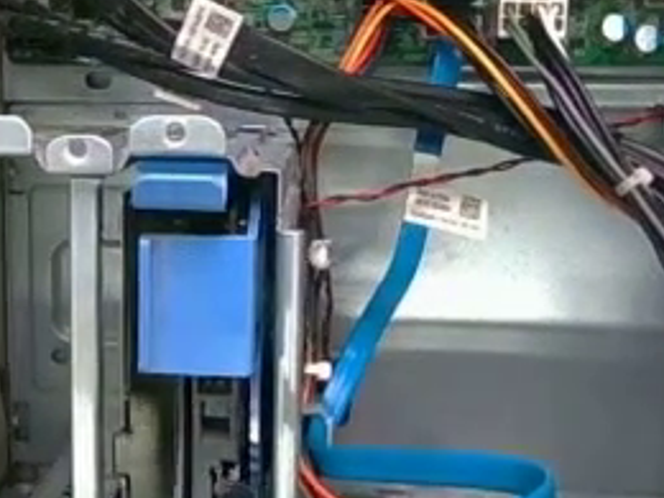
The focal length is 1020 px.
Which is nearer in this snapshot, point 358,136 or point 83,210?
point 83,210

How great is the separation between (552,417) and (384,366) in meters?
0.058

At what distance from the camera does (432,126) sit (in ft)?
0.879

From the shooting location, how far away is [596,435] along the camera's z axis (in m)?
0.359

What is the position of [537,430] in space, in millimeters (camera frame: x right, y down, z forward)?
(68, 61, 359)

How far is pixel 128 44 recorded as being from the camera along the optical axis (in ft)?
0.854

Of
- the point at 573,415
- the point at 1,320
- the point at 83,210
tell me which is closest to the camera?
the point at 83,210

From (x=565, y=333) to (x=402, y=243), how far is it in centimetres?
9.7

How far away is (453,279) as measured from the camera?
350 millimetres

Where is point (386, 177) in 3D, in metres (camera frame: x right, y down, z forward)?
(0.017, -0.024, 0.340)

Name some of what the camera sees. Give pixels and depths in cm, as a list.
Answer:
- disk (200, 305): 18.6 cm

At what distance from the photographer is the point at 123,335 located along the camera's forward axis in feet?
0.632

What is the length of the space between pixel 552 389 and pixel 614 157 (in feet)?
0.373

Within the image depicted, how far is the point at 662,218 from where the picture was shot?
267mm

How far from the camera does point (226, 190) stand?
180 millimetres

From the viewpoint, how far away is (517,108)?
268 millimetres

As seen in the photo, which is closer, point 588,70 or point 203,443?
point 203,443

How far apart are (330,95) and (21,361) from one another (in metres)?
0.160
